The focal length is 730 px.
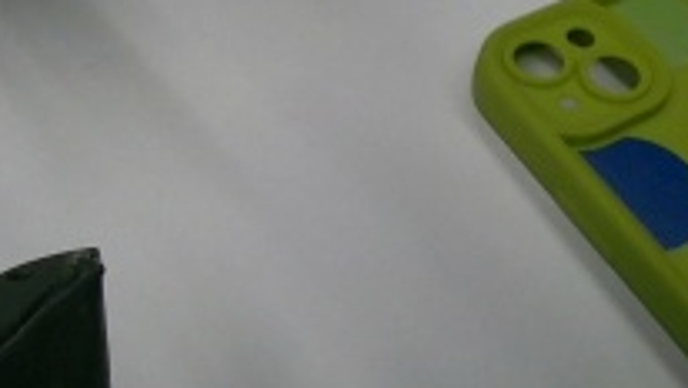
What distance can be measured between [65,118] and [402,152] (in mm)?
90

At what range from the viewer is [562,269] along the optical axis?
16.0 cm

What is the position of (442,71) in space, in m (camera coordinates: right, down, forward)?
(0.026, -0.032, 0.195)

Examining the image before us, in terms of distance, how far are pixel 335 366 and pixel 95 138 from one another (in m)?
0.089

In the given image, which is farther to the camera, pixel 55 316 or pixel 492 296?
pixel 492 296

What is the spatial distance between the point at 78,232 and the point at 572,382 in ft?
0.384

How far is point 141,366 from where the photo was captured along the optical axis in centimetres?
15.4

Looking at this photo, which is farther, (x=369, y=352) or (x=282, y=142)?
(x=282, y=142)

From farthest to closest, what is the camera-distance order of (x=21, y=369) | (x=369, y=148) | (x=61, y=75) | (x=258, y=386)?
1. (x=61, y=75)
2. (x=369, y=148)
3. (x=258, y=386)
4. (x=21, y=369)

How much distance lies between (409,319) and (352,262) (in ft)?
0.062

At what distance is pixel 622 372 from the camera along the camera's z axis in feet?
0.480

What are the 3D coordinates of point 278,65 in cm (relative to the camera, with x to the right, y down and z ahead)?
(-1.8, -3.5, 20.0)

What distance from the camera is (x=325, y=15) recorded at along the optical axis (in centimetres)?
21.0

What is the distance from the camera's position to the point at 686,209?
156 mm

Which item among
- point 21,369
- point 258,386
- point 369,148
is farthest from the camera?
point 369,148

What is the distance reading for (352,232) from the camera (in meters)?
0.169

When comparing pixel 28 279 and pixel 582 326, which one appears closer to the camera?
pixel 28 279

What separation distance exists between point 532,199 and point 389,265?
38 mm

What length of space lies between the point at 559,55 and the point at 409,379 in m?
0.089

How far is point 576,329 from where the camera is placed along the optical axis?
0.152m

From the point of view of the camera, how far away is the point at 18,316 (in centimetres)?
7.1

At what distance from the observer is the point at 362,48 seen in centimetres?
20.2

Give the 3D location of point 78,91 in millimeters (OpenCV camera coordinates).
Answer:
(-72, -27, 199)
